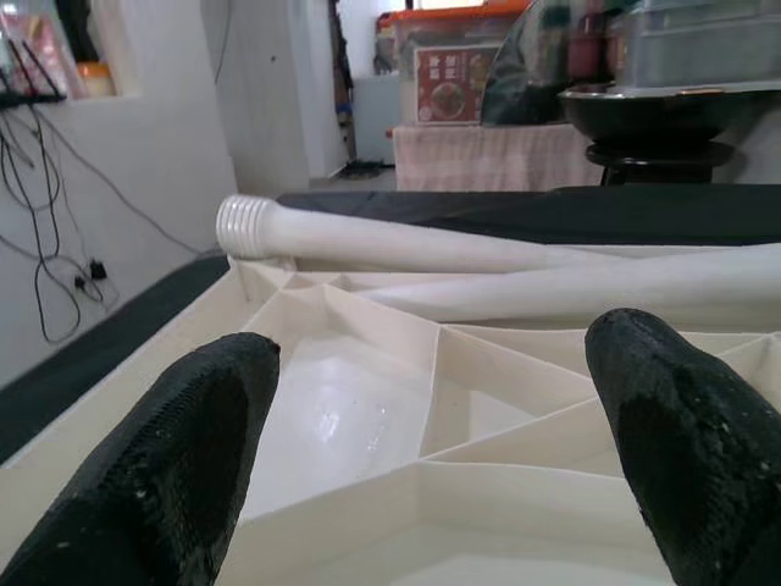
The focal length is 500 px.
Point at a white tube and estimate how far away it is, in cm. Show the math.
Position in the image: (256, 228)
Edges: (218, 225), (593, 262)
Size in the image = √((593 - 218)² + (262 - 225)²) = 377 px
True size ≈ 22.6 cm
Depth = focal length · true size / size in the image = 500 · 22.6 / 377 = 30.0 cm
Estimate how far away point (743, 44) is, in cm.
75.1
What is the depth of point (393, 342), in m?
0.251
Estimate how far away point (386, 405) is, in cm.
21.9
